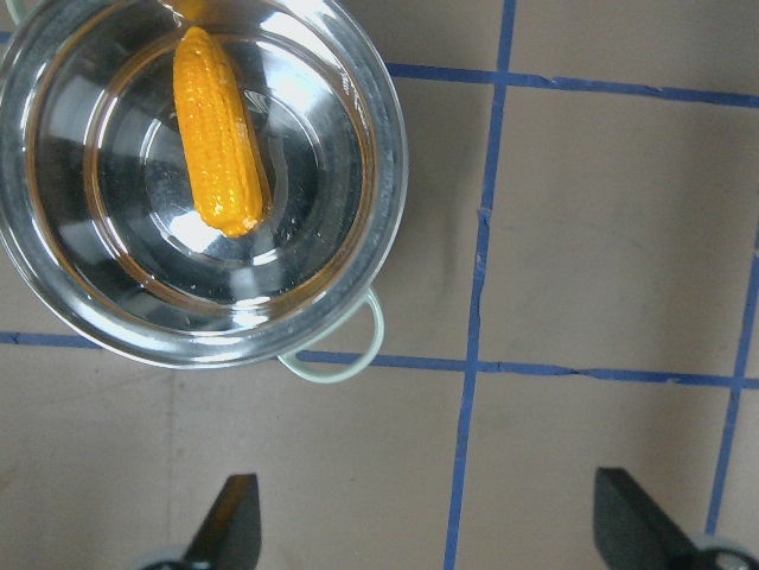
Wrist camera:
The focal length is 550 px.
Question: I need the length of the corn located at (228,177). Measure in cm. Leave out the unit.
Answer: 13.6

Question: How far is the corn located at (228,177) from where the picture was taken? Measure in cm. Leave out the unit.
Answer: 35.0

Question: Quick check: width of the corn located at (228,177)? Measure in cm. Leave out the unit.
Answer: 4.4

